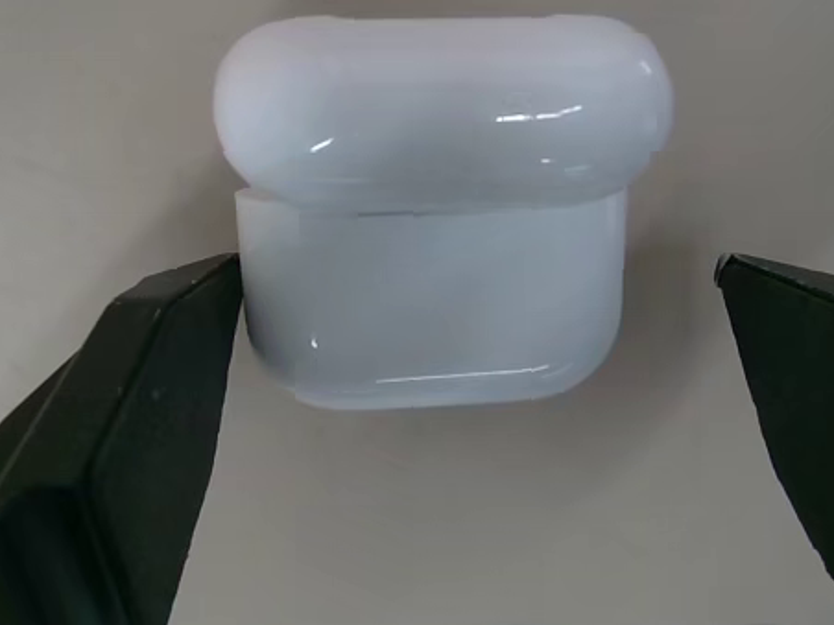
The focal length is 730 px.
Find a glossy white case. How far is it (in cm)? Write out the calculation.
Position in the image: (443, 212)
Edges: (237, 212), (626, 212)
Size in pixels = 626 - 237 = 389 px
True size ~ 4.6 cm
Depth = focal length * true size / size in pixels = 730 * 4.6 / 389 = 8.6 cm
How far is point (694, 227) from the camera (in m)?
0.105
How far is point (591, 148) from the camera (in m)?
0.074
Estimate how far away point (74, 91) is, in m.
0.097
